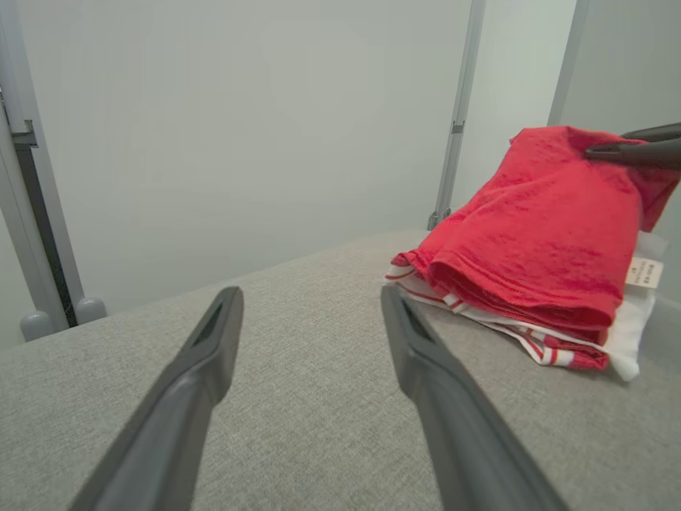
Input: how far the pale wall at column 237, row 128 from point column 228, row 166
Measure in millimetres.
Output: Roughly 67 mm.
Input: how far point column 608, row 381 from point column 553, row 267
Measure in millimetres.
Output: Roughly 89 mm.
Input: how far point column 93, row 51 from point column 374, row 470
Measure in millimetres.
Output: Roughly 575 mm.
Input: how far point column 347, row 300 from point column 52, row 209
Measure in millimetres.
Output: Roughly 441 mm.
Input: the depth at the pale wall at column 237, row 128 (millimetres)?
Output: Roughly 613 mm.
Input: Estimate how far from the lens point column 347, row 300 is. Measure in millimetres.
Output: Roughly 324 mm.
